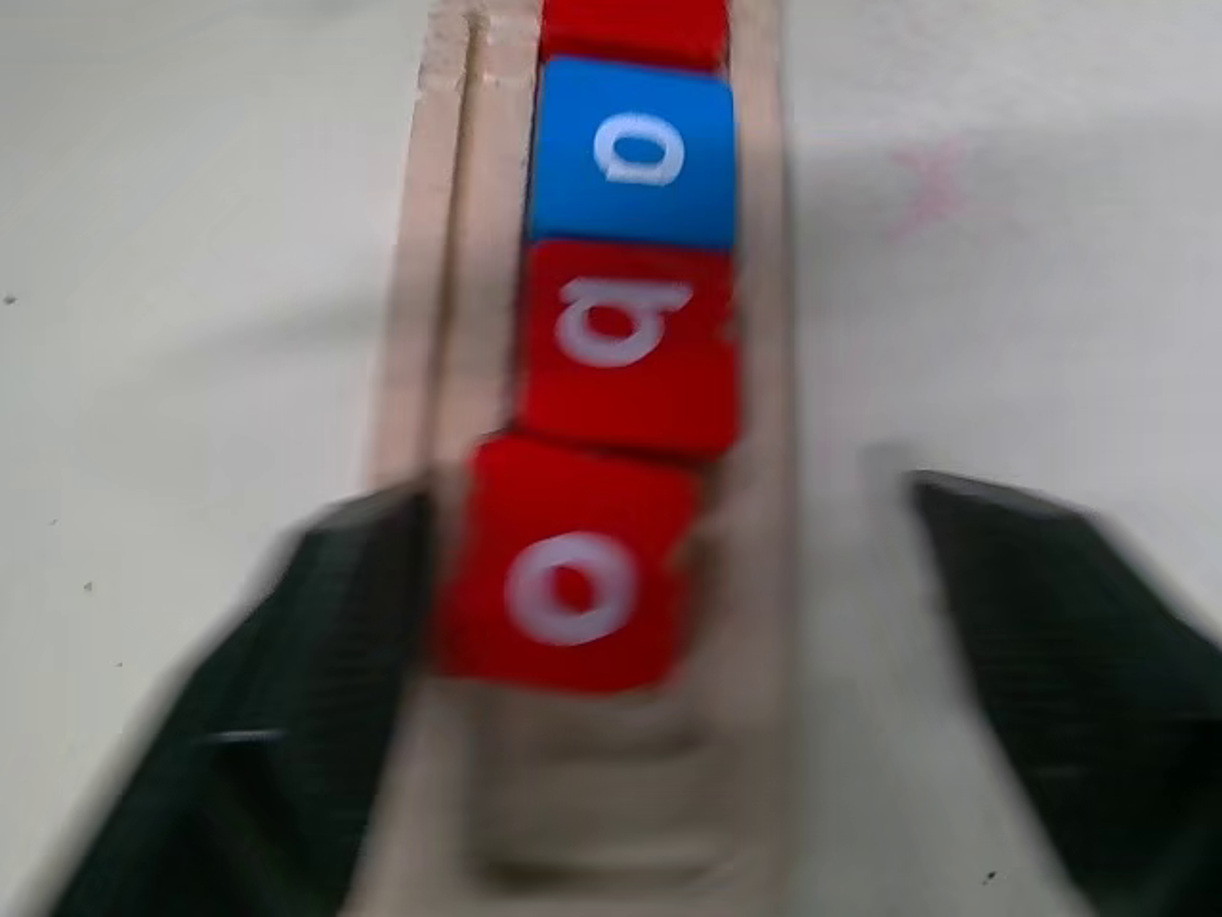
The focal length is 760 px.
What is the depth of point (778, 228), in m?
0.132
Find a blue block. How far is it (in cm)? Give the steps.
Pixel: (634, 142)
Edge pixels: (535, 147), (733, 158)
Size in pixels = √((733 - 535)² + (158 - 147)²) = 198 px
True size ≈ 3.1 cm
Distance = focal length × true size / size in pixels = 760 × 3.1 / 198 = 11.9 cm
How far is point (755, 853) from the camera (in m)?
0.101
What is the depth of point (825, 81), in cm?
14.8
